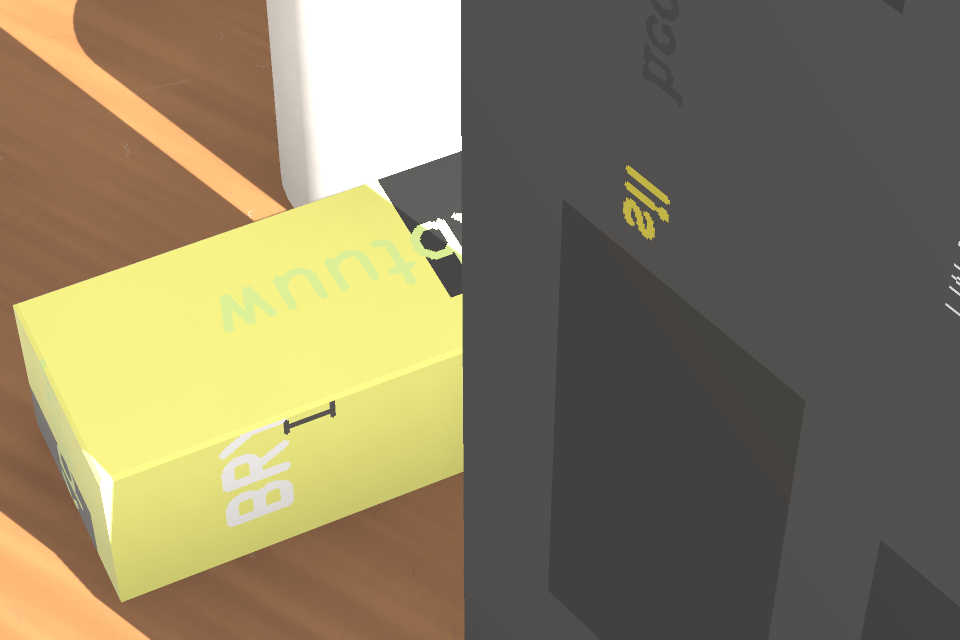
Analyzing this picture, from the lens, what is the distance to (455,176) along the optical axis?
515mm

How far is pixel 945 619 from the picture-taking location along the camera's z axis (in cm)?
33.4

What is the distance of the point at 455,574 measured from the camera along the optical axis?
1.639ft

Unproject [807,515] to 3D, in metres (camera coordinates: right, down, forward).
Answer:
(0.044, 0.026, 0.349)

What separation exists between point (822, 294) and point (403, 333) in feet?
0.591

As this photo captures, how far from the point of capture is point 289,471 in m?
0.489

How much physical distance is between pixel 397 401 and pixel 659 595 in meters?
0.104

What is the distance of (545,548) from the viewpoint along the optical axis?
0.421 metres

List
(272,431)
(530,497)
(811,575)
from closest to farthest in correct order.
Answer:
(811,575) → (530,497) → (272,431)

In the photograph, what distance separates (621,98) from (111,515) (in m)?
0.178

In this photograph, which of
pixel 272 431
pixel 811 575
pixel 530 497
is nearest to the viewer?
pixel 811 575

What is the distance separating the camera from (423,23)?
1.659ft

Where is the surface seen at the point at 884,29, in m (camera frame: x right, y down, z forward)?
(0.044, -0.032, 0.281)

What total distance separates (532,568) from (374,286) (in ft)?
0.285

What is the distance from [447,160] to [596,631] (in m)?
0.129

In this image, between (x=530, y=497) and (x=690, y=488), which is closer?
(x=690, y=488)

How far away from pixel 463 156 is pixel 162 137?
21.5cm

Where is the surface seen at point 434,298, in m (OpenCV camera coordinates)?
(-0.009, -0.004, 0.494)

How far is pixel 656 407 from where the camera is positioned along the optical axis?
366 mm

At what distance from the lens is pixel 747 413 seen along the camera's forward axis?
0.347 meters

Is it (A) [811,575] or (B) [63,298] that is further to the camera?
(B) [63,298]

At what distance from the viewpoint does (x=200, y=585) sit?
49.8cm
